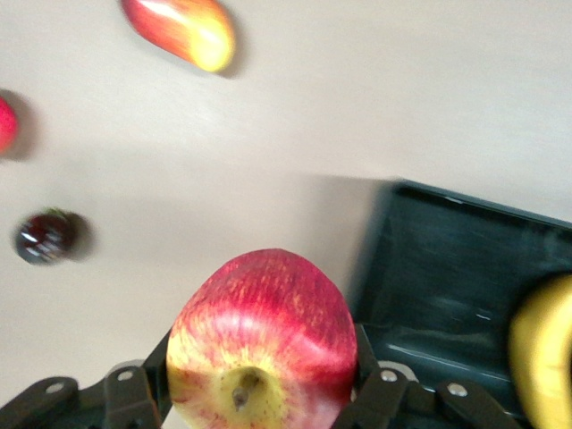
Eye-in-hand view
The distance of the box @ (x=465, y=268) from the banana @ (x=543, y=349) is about one hundred millimetres.
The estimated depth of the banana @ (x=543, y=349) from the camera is three hundred thirty-three millimetres.
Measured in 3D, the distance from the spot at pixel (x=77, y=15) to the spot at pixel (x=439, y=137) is three hundred ninety-three millimetres.
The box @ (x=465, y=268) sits three hundred sixty-three millimetres from the camera.
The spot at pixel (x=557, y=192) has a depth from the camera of three hundred thirty-eight millimetres.
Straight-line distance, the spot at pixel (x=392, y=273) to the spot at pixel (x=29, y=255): three hundred ninety-six millimetres.
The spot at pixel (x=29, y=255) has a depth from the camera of three hundred seventy-four millimetres.
